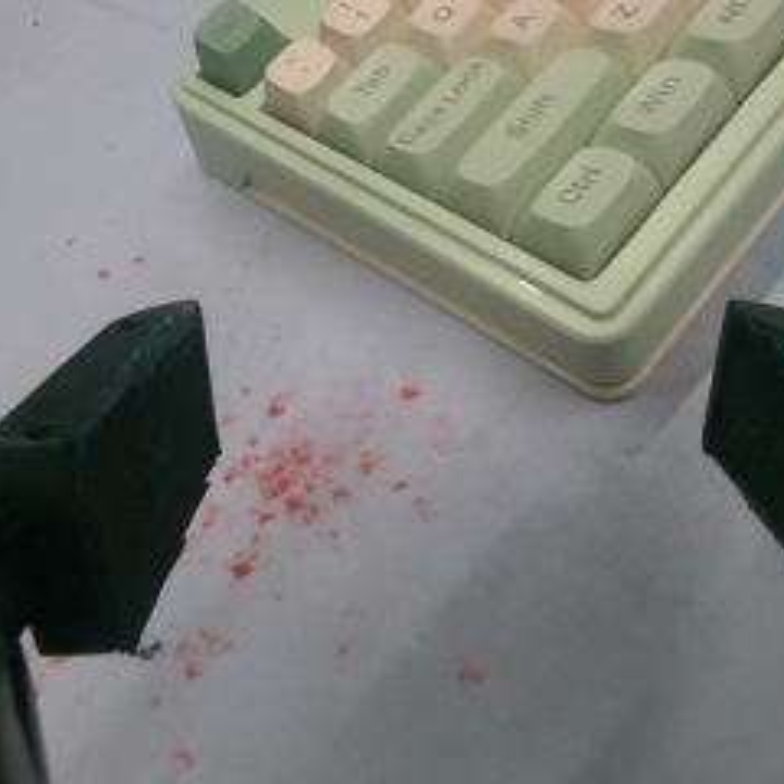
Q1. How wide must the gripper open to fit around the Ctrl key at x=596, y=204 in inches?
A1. About 0.9 in.

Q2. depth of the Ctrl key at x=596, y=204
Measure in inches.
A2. The camera is 4.8 in from the Ctrl key at x=596, y=204.

